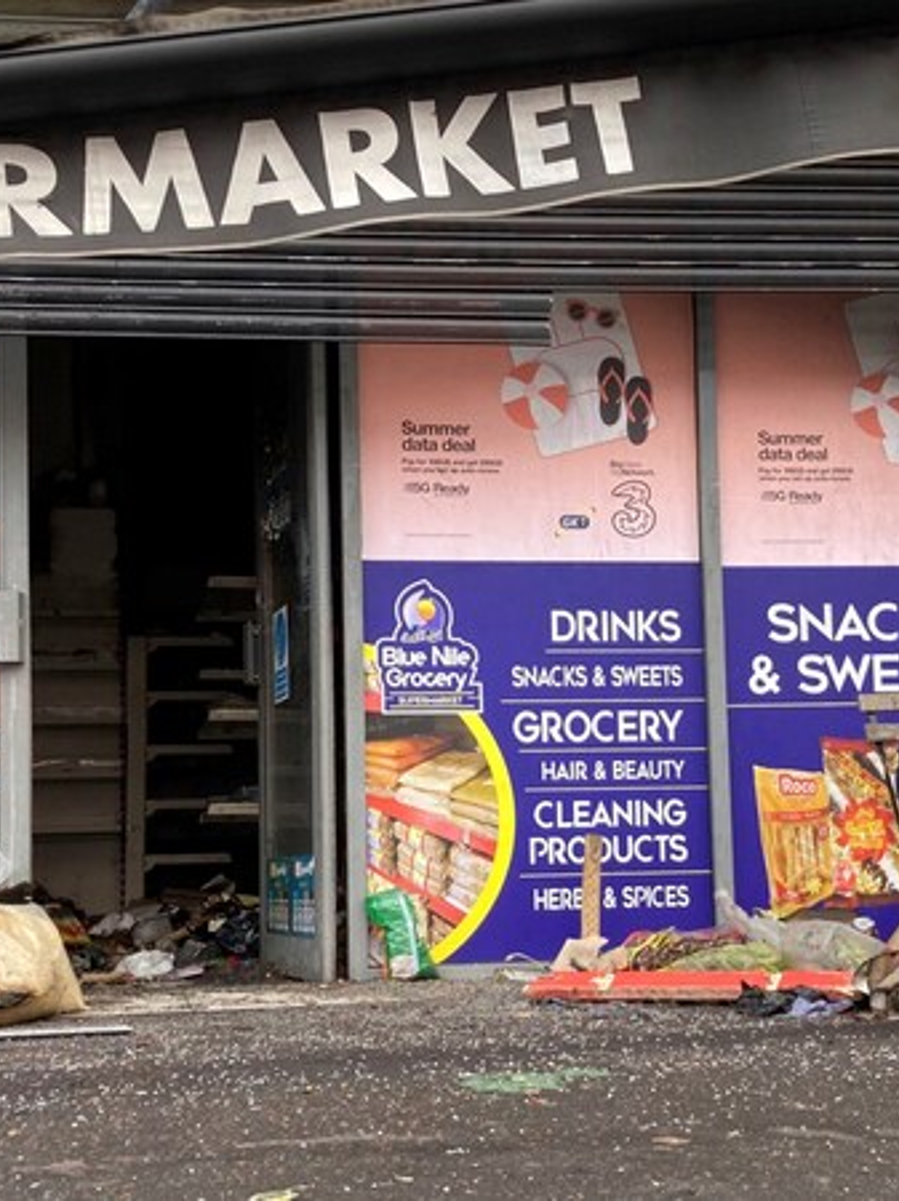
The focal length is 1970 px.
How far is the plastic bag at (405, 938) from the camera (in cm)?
728.1
